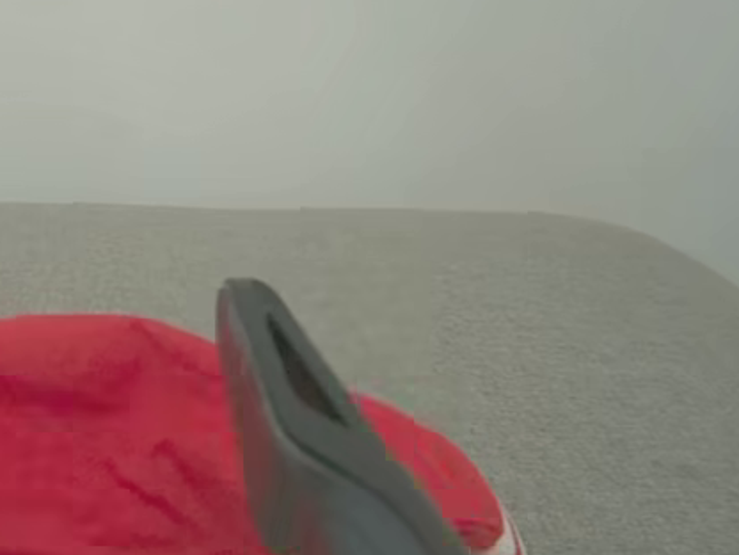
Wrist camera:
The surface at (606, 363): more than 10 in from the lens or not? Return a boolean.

True

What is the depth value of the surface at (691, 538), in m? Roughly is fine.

Around 0.31 m

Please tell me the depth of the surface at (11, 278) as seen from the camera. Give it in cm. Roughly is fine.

Around 37 cm

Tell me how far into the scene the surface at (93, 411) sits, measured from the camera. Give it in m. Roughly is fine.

Around 0.25 m

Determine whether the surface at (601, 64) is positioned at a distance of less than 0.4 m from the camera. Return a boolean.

False

